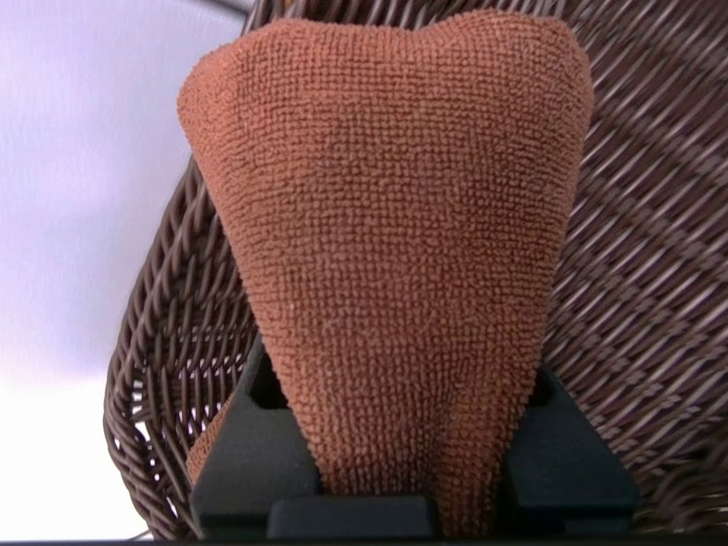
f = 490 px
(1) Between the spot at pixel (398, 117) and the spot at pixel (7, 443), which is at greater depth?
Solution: the spot at pixel (7, 443)
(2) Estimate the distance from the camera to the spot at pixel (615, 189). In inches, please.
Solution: around 6.4 inches
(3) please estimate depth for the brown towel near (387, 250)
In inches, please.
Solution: around 2.5 inches
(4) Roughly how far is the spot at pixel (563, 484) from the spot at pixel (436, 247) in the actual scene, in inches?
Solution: around 1.5 inches
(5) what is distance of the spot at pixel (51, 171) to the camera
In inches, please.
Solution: around 6.7 inches
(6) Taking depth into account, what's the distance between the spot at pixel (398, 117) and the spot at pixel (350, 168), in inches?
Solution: around 0.4 inches
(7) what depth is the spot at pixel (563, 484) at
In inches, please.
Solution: around 2.7 inches
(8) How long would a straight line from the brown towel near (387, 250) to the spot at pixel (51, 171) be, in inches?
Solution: around 6.3 inches
